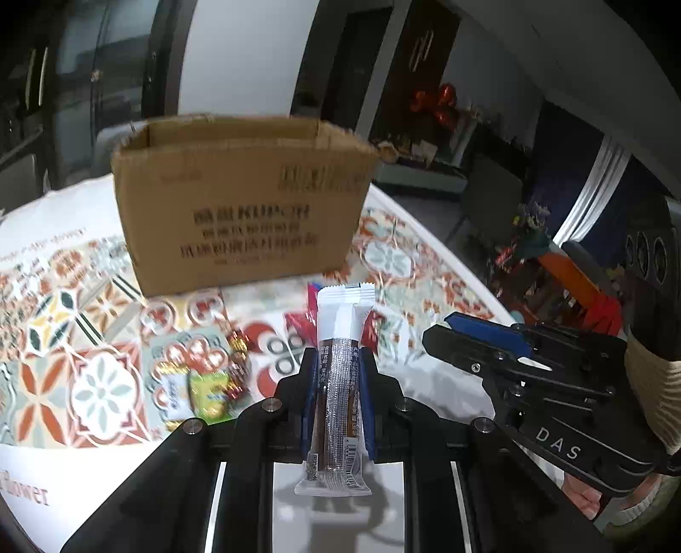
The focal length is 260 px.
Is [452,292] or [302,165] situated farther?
[452,292]

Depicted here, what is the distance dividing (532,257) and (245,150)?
65.2cm

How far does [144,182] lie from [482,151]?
3.81m

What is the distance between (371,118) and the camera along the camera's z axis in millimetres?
2126

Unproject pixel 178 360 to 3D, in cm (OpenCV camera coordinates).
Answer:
(-13.4, 6.0, 18.6)

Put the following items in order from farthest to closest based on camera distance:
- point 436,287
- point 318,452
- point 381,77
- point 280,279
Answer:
point 381,77 → point 436,287 → point 280,279 → point 318,452

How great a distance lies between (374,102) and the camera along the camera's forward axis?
2.04m

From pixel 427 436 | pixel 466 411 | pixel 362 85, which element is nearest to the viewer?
pixel 427 436

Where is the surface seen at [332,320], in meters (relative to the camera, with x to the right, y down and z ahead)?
(-0.002, 0.015, 0.127)

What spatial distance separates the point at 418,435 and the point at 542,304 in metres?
0.72

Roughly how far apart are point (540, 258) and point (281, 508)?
0.70 metres

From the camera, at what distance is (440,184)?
2538 millimetres

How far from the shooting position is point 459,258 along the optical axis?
187.8cm

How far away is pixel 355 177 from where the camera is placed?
0.725 ft

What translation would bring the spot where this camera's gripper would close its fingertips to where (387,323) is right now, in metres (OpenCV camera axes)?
(0.053, 0.002, 0.144)

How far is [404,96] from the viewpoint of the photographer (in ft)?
6.38

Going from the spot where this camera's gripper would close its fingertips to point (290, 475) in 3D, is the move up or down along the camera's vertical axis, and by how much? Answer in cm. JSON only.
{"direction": "down", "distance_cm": 9.6}

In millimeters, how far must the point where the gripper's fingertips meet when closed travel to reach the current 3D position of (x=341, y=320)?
21

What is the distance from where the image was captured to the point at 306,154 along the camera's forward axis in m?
0.18

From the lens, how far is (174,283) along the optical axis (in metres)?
0.22

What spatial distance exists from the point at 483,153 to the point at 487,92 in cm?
88.2

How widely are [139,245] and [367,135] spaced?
8.477 ft

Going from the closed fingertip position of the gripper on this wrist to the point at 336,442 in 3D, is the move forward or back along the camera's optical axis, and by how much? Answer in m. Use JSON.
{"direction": "back", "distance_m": 0.031}

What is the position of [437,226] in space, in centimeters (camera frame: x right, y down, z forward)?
(91.5, -57.3, 223.3)

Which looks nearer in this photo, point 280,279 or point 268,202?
point 268,202

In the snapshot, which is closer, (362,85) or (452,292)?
(452,292)

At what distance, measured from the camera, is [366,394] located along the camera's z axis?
0.301ft
